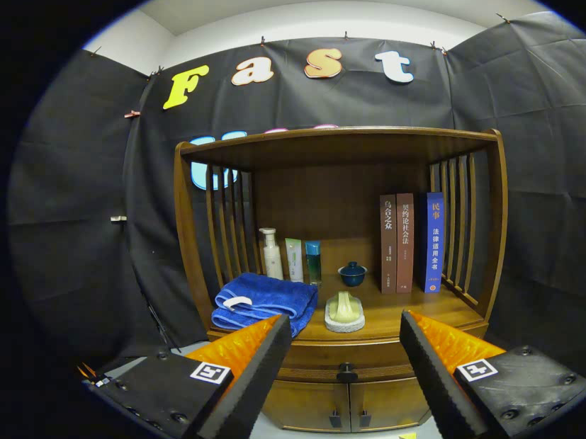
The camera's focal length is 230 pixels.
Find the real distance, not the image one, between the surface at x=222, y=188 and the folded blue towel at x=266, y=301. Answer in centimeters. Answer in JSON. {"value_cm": 30.2}
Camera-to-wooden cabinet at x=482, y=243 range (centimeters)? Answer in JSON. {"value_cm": 71.8}
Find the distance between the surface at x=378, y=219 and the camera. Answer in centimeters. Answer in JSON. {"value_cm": 63.6}
